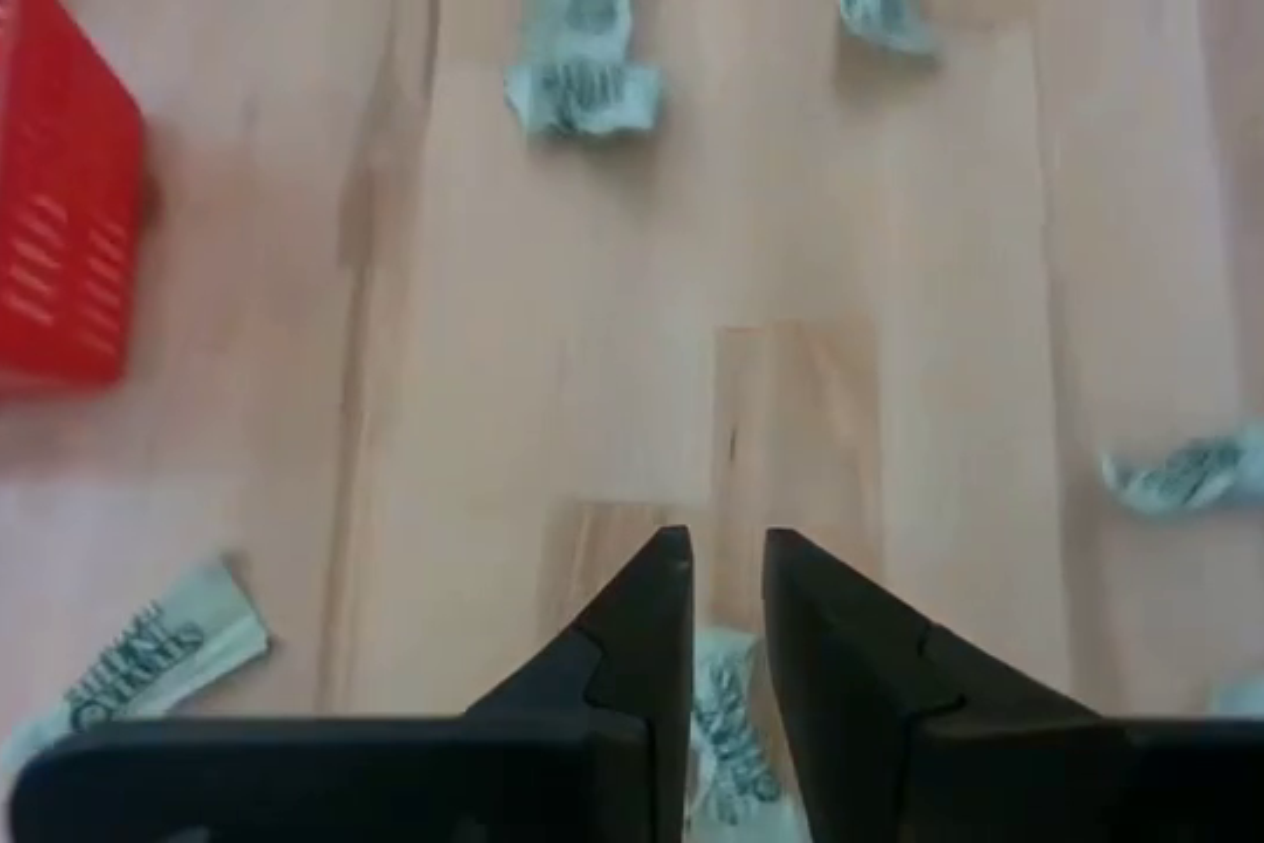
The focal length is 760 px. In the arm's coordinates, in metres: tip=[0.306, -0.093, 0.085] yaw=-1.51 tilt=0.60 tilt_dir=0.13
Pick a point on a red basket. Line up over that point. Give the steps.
Red basket: pixel (22, 113)
Where the gripper would land: (718, 590)
Offset right in the image ≈ -0.163 m
Offset up in the image ≈ 0.109 m
Image right, in the arm's axes = (cos(yaw), sin(yaw)) = (cos(-1.51), sin(-1.51)) = (0.061, -0.998)
Image up, in the arm's axes = (-sin(yaw), cos(yaw)) = (0.998, 0.061)
Move = offset right · image right + offset up · image up = -0.163 · (0.061, -0.998) + 0.109 · (0.998, 0.061) = (0.099, 0.169) m
Target = tip + move = (0.306, -0.093) + (0.099, 0.169) = (0.405, 0.076) m
Length of the move = √(0.099² + 0.169²) = 0.196 m
Lined up before moving (within 0.02 m)? 0.196 ≥ 0.02, so no
